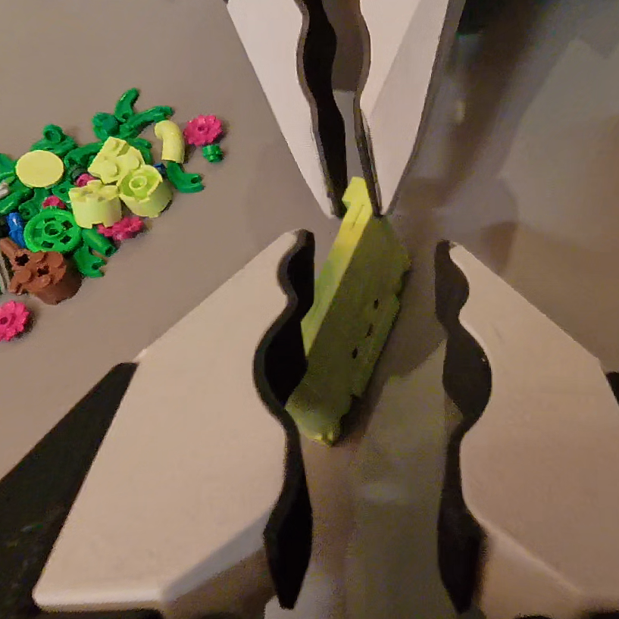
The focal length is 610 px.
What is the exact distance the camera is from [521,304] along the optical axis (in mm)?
106

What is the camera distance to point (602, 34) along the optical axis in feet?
0.73

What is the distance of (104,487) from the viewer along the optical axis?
7.9 cm

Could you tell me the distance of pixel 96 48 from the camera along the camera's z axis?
0.29 meters

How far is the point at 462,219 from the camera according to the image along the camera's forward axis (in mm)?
200

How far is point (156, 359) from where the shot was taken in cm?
10.0

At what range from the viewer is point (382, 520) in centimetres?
16.2

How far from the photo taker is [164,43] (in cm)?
27.8

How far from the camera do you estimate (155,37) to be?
0.28 metres
